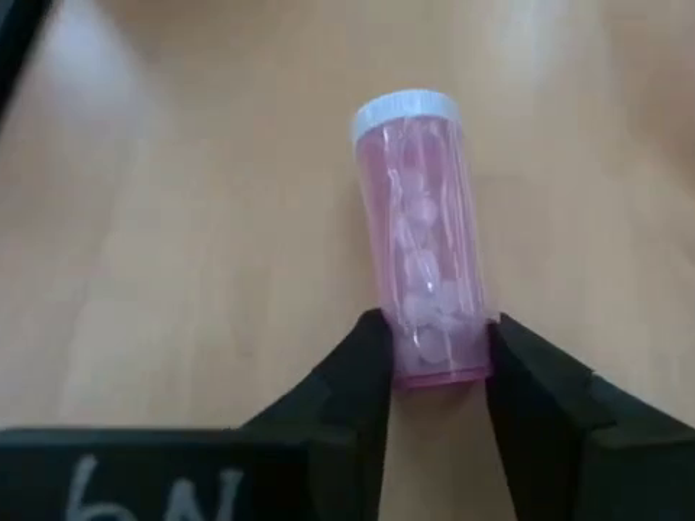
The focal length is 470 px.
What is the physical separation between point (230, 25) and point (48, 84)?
57 millimetres

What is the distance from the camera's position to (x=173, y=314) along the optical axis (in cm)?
11.5

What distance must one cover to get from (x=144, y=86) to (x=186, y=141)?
0.026 m

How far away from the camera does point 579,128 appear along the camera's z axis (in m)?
0.119

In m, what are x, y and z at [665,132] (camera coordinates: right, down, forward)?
(0.084, -0.034, 0.115)

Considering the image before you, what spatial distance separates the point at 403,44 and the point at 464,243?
71 millimetres

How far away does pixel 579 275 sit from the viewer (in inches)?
4.13

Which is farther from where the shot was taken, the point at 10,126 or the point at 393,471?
the point at 10,126

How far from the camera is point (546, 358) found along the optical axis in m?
0.080

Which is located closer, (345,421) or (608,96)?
(345,421)

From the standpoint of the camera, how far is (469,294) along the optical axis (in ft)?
0.320

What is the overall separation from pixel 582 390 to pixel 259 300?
7.3cm

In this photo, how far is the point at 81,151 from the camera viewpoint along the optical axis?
0.138 meters

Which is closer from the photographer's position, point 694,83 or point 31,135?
point 694,83

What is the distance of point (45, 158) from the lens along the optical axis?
13.8 cm

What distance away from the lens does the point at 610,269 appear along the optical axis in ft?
0.342

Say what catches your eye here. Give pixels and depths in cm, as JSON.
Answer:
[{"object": "white cap", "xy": [407, 107], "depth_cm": 10.4}]

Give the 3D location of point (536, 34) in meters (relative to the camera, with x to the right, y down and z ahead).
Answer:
(0.056, -0.067, 0.133)
